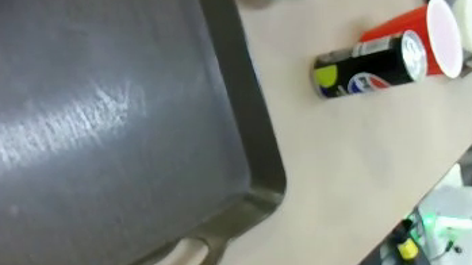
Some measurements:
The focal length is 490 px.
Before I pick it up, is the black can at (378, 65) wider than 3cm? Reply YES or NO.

YES.

